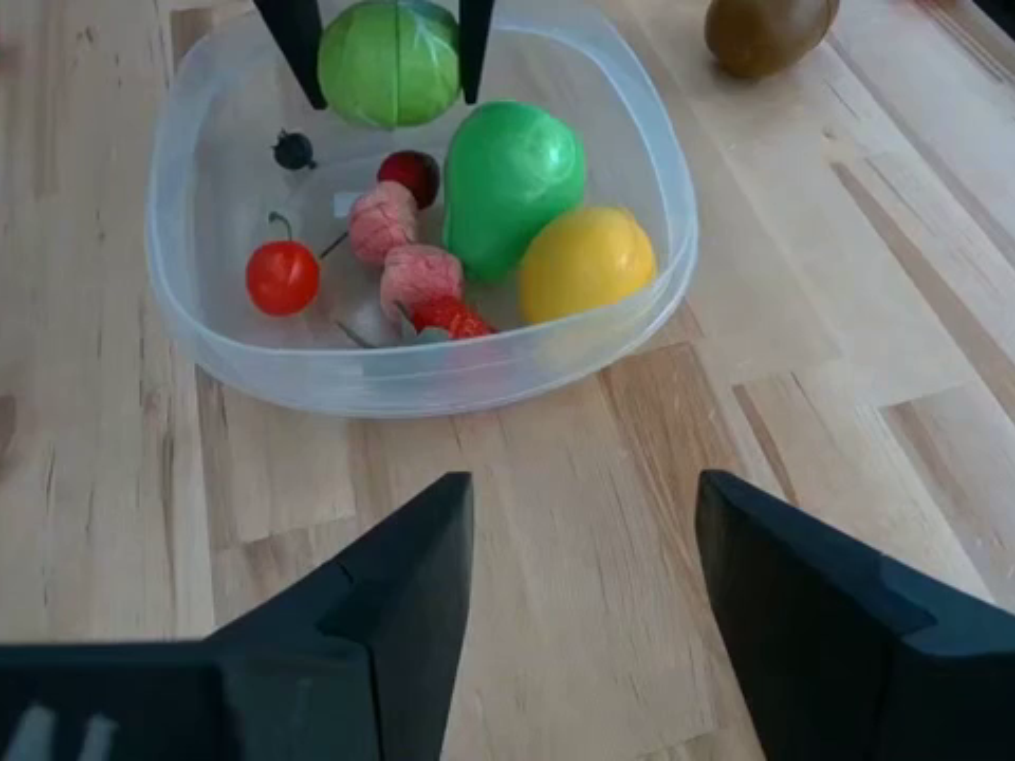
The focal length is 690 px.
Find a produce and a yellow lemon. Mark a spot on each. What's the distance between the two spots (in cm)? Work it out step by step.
Produce: at (512, 161), depth ~ 22.6 cm
Yellow lemon: at (588, 263), depth ~ 21.4 cm
Difference in the image plane ~ 4.3 cm
Depth difference = 22.6 - 21.4 = 1.2 cm
Total distance = sqrt(difference in the image plane**2 + depth difference**2) = sqrt(4.3**2 + 1.2**2) = 4.5 cm
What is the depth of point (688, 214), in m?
0.228
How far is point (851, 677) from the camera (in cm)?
6.5
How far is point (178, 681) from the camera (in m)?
0.036
